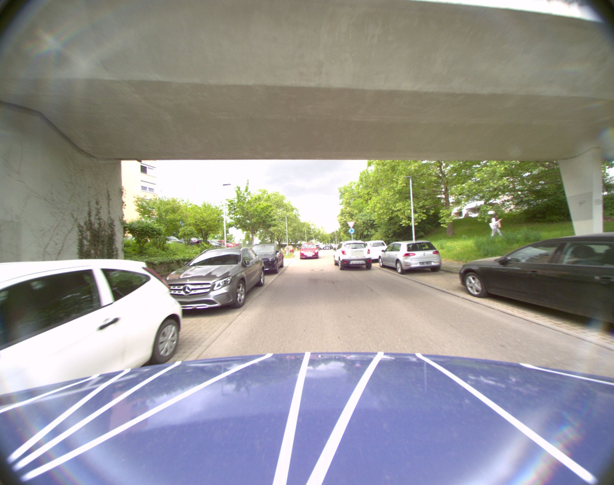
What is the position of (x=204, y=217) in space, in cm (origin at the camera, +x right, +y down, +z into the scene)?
(-791, -210, 1636)

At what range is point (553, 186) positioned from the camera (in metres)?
17.0

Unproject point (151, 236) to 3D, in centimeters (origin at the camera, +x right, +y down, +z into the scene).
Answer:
(-770, -42, 1057)

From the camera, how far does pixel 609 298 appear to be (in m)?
2.98

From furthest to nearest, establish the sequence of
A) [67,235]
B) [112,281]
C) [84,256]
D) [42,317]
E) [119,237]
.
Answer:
[119,237]
[84,256]
[67,235]
[112,281]
[42,317]

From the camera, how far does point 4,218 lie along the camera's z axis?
4785 mm

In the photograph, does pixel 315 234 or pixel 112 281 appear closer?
pixel 112 281

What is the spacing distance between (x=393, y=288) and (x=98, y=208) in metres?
10.5

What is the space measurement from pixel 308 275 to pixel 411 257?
4.93 meters

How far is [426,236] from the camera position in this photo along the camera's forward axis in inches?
1020

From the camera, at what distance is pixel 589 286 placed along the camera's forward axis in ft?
10.4

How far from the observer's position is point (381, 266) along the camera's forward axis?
12.3 metres

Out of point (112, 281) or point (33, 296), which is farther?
point (112, 281)

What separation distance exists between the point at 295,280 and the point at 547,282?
25.6 ft

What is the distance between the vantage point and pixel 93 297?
84.3 inches

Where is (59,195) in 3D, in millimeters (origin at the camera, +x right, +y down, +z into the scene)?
(-6922, -1381, 5992)

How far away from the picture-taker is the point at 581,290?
3224 mm

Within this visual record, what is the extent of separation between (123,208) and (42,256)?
3305 mm

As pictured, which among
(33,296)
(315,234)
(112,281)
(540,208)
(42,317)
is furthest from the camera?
(315,234)

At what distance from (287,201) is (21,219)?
6747cm

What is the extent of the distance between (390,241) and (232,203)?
66.6 feet

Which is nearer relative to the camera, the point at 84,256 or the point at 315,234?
the point at 84,256

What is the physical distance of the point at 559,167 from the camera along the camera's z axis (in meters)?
9.51
